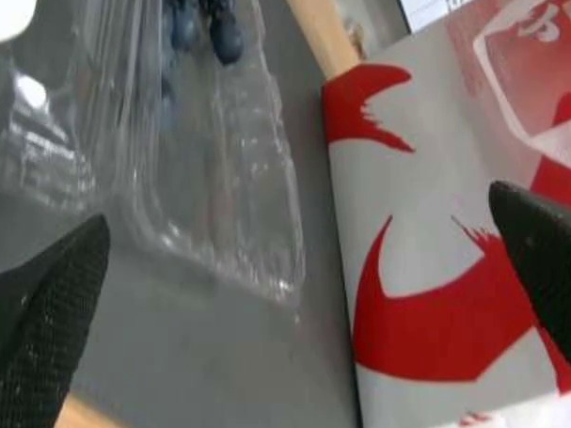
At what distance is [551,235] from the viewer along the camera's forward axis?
0.098 m

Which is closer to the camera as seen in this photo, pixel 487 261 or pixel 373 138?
pixel 487 261

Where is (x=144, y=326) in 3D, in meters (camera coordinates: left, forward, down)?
(0.054, 0.175, 0.032)

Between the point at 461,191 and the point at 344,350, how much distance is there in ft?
0.422

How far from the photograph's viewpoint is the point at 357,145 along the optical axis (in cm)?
43.9

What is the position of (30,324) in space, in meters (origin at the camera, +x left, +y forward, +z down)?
(0.046, 0.081, 0.015)

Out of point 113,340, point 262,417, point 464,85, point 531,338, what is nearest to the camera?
point 113,340

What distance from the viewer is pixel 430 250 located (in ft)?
1.181

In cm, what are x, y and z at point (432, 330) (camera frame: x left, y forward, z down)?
(-10.6, 34.2, 6.3)

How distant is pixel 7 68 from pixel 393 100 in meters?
0.361

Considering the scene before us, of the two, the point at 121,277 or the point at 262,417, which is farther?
the point at 262,417

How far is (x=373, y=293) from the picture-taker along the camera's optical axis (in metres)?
0.374

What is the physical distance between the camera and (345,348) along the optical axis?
0.368 metres

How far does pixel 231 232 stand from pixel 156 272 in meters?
0.066

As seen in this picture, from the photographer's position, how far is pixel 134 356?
0.546 feet

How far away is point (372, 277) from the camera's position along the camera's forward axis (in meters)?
0.380

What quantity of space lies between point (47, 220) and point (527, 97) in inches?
13.35

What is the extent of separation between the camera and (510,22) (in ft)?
1.288

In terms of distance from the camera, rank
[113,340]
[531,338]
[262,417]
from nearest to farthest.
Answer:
[113,340], [262,417], [531,338]

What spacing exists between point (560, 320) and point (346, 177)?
13.51 inches

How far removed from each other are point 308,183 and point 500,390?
0.180 m

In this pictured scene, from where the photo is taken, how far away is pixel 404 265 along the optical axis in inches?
14.47

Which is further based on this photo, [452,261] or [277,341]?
[452,261]
